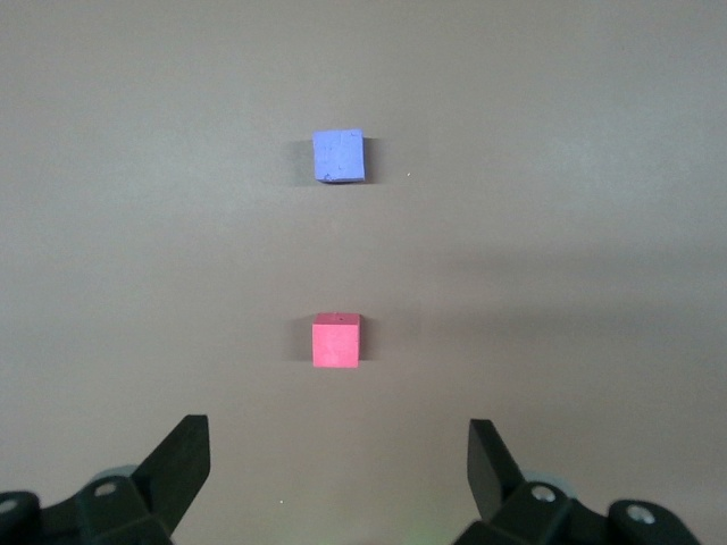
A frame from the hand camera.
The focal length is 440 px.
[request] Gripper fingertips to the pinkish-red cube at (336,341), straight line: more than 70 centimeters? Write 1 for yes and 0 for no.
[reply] 0
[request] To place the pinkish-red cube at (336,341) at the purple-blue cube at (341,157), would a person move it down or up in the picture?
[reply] Up.
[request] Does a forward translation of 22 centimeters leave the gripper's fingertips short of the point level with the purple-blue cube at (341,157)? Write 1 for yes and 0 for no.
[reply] 1
